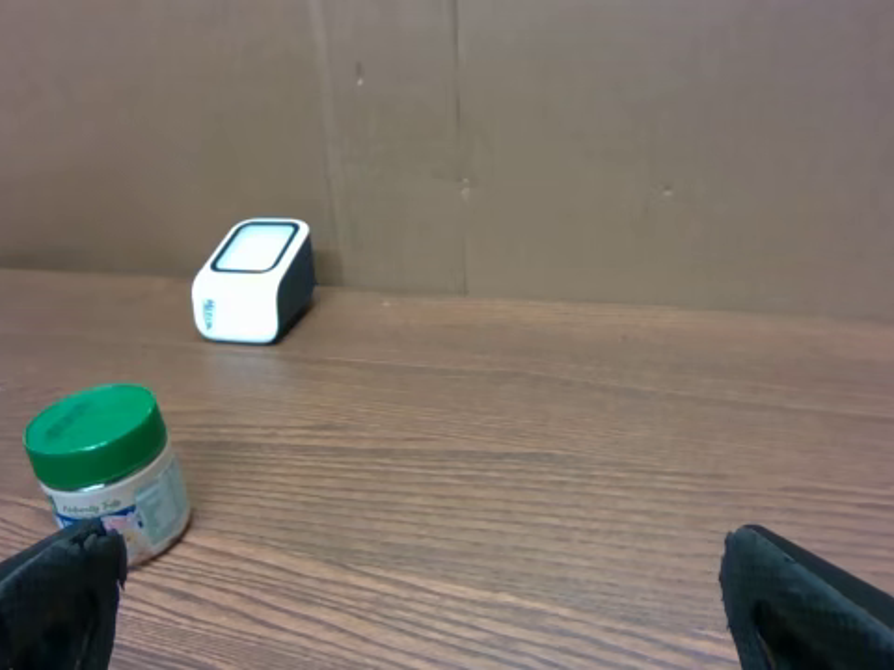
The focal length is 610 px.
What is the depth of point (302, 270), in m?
0.608
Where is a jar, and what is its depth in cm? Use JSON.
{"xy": [97, 449], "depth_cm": 29.8}
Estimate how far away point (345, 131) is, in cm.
62.0
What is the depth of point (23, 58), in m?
0.709
